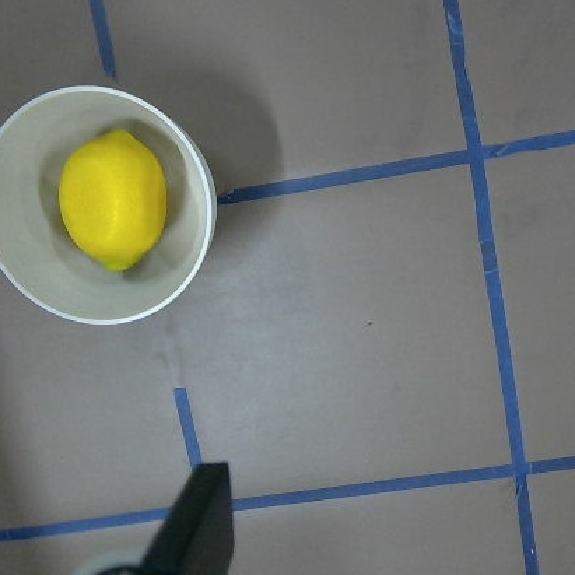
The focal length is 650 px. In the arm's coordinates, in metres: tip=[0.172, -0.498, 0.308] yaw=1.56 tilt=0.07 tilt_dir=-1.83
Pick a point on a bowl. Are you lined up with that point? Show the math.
Bowl: at (32, 249)
Spot straight below the gripper: (423, 277)
Offset right in the image ≈ -0.262 m
Offset up in the image ≈ 0.030 m
Image right, in the arm's axes = (cos(yaw), sin(yaw)) = (cos(1.56), sin(1.56)) = (0.011, 1.000)
Image up, in the arm's axes = (-sin(yaw), cos(yaw)) = (-1.000, 0.011)
Move = offset right * image right + offset up * image up = -0.262 * (0.011, 1.000) + 0.030 * (-1.000, 0.011) = (-0.033, -0.262) m
New position = tip + move = (0.172, -0.498) + (-0.033, -0.262) = (0.139, -0.760) m
Length of the move = sqrt((-0.033)^2 + (-0.262)^2) = 0.264 m
Lined up (within 0.02 m)? 0.264 >= 0.02, so no
